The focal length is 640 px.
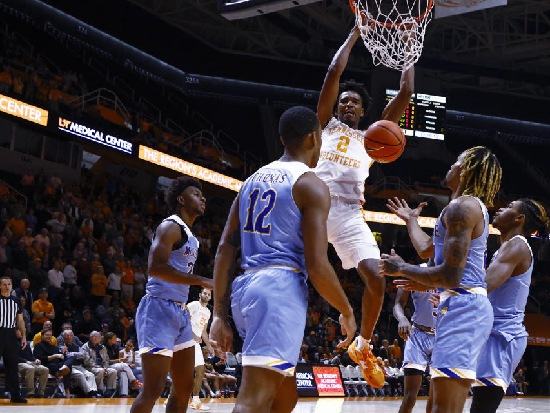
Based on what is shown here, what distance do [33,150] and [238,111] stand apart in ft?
34.1

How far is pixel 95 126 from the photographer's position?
56.0 ft

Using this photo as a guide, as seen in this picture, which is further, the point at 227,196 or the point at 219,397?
the point at 227,196

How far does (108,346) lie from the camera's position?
11.5 meters

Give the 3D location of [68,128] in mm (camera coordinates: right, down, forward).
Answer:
(-5249, -1970, 16196)

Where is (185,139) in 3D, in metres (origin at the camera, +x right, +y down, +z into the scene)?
(-2.88, -2.15, 20.61)

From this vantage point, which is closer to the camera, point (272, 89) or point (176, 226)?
point (176, 226)

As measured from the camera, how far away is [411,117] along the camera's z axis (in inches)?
821

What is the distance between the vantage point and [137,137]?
59.6 feet

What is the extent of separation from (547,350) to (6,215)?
21780 mm

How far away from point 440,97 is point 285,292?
1972cm

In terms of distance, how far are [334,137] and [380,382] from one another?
2140 mm

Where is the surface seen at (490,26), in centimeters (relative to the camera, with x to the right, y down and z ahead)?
(821, -688, 2464)

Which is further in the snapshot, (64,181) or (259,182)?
(64,181)

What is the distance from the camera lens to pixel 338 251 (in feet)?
18.1

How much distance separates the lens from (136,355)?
12.2 meters

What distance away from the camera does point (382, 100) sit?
24697 millimetres

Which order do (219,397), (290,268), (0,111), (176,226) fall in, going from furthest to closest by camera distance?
(0,111) > (219,397) > (176,226) > (290,268)

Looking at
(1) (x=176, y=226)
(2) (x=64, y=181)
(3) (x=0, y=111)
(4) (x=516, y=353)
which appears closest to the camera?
(4) (x=516, y=353)

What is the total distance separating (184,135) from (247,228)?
19.9m

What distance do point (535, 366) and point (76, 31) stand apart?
2200 cm

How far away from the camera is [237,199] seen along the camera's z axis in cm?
352

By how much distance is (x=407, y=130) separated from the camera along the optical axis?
2084 cm
